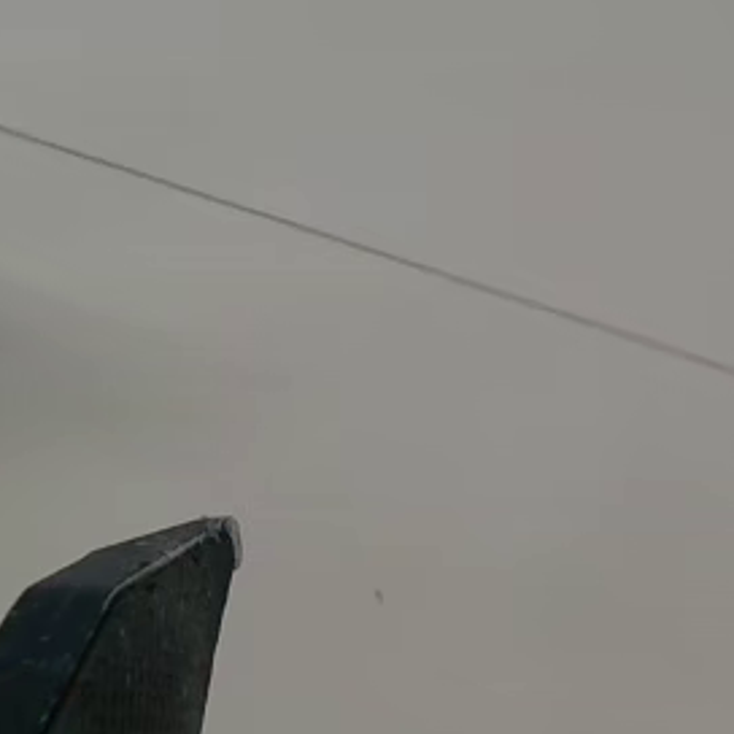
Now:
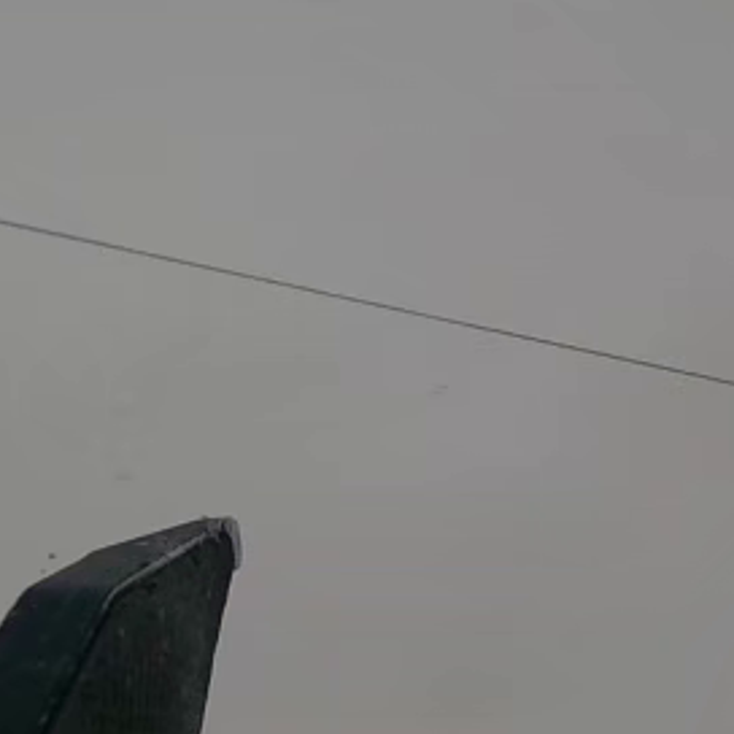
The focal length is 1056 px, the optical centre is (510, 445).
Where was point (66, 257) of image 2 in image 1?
[384, 252]
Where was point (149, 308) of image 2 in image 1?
[469, 312]
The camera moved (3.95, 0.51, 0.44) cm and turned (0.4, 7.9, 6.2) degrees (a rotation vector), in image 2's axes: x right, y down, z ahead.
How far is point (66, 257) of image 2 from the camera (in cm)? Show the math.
Same point in image 1: (384, 252)
Lens distortion: small
Corrected for the turn = (384, 252) rotated by (-0.4, -7.9, -6.2) degrees = (213, 277)
Shift in x = 213 - 66 = 147 px
Pixels from centre = 213 - 510 = -297 px
Depth = (focal length * move right - pixels from centre * move ahead) / shift = (1056 * 3.95 - (-297) * 0.44) / 147 = (4171.2 - (-130.68)) / 147 = 4301.88 / 147 = 29.3 cm
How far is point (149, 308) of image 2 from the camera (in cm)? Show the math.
Same point in image 1: (469, 312)
Lens distortion: small
Corrected for the turn = (469, 312) rotated by (-0.4, -7.9, -6.2) degrees = (308, 331)
Shift in x = 308 - 149 = 159 px
Pixels from centre = 308 - 510 = -202 px
Depth = (focal length * move right - pixels from centre * move ahead) / shift = (1056 * 3.95 - (-202) * 0.44) / 159 = (4171.2 - (-88.88)) / 159 = 4260.08 / 159 = 26.8 cm
